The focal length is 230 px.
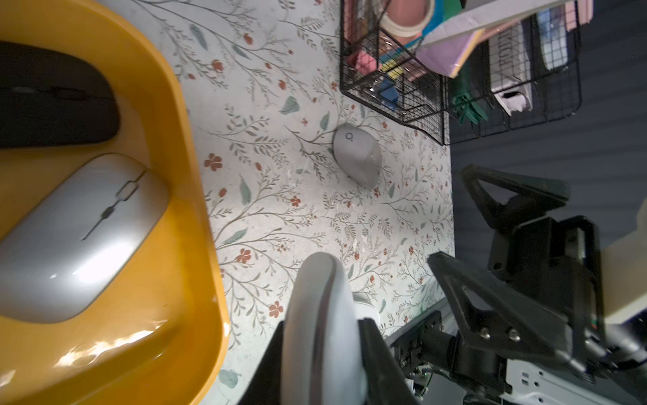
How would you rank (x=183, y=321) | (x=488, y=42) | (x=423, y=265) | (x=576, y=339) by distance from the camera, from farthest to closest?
(x=423, y=265), (x=488, y=42), (x=183, y=321), (x=576, y=339)

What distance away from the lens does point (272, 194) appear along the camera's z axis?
10.54 inches

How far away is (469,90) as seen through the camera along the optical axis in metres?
0.391

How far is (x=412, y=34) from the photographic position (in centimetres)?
32.6

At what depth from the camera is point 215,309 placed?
0.165 metres

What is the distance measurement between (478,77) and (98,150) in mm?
519

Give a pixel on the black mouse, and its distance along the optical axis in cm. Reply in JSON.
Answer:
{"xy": [53, 101], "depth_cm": 13.9}

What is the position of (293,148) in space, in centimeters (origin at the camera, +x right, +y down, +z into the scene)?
(-3.7, -6.4, 29.1)

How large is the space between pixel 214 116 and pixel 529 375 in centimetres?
55.1

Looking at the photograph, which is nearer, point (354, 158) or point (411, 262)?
point (354, 158)

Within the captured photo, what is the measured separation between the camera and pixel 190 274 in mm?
192

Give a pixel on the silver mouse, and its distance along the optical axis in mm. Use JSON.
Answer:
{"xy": [76, 238], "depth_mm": 143}

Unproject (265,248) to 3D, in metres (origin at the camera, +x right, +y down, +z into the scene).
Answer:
(-0.066, 0.050, 0.259)

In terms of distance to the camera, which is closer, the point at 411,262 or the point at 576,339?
the point at 576,339

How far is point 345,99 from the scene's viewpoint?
362mm

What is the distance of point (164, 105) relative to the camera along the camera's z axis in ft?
0.526

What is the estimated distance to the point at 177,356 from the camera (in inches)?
7.18

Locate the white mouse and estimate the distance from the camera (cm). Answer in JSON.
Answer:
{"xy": [357, 158], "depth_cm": 33.1}

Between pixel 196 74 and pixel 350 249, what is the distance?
0.284m

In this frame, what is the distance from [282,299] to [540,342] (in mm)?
226
